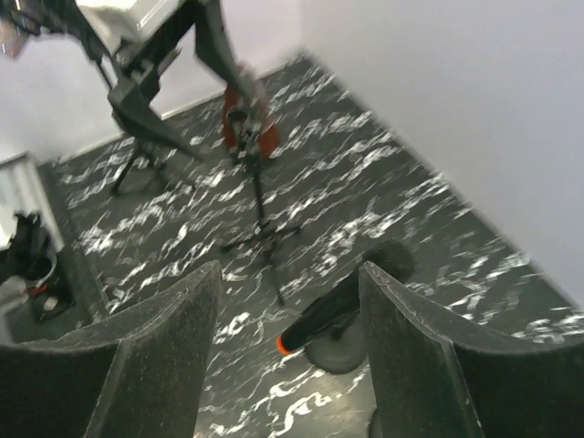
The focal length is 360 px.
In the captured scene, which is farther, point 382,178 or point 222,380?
point 382,178

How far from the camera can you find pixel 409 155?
812mm

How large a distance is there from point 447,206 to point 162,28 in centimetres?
63.8

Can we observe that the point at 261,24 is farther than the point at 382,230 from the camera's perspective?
Yes

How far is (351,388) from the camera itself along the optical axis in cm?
57.1

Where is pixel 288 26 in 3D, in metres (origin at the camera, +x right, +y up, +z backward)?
(-0.010, 0.522, -0.944)

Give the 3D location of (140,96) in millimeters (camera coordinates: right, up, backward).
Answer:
(-127, 106, -297)

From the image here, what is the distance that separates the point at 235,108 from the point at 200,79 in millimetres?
561

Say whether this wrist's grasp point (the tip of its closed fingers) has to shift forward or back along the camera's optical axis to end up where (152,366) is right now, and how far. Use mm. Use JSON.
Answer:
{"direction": "back", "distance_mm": 71}

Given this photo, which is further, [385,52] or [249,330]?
[385,52]

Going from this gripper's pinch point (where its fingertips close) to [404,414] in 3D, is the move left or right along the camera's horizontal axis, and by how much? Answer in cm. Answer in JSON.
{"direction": "right", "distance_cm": 3.0}

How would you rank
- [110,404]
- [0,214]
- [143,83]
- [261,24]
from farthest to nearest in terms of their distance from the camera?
[261,24], [0,214], [143,83], [110,404]

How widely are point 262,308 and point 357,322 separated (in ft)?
0.551

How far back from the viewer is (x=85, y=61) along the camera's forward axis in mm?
727

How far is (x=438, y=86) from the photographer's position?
67.9cm

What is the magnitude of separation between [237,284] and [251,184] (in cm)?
22.5

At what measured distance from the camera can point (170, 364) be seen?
0.293 ft

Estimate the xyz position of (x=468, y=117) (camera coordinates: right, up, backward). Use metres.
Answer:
(0.324, 0.194, -0.654)

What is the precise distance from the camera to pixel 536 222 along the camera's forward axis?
634 millimetres

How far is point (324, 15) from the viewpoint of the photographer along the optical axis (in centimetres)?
86.5

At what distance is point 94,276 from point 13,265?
5.05 inches

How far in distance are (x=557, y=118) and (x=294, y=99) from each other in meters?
0.566

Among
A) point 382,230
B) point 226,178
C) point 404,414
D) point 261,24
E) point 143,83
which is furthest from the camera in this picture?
point 261,24

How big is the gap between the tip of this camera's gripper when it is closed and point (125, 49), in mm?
257

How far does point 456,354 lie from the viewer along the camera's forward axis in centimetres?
6.2

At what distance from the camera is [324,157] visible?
0.809 m

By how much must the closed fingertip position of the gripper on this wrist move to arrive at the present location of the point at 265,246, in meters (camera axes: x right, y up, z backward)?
(-0.048, -0.025, -0.515)
